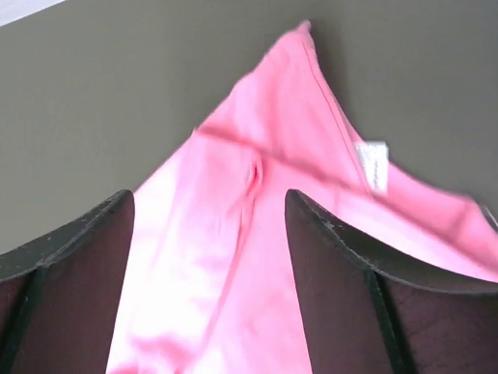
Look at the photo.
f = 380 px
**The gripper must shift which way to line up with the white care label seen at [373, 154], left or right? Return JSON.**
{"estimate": "right"}

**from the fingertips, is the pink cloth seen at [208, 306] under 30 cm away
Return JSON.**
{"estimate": true}

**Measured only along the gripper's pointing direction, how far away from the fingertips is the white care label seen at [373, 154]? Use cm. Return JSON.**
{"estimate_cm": 6.2}

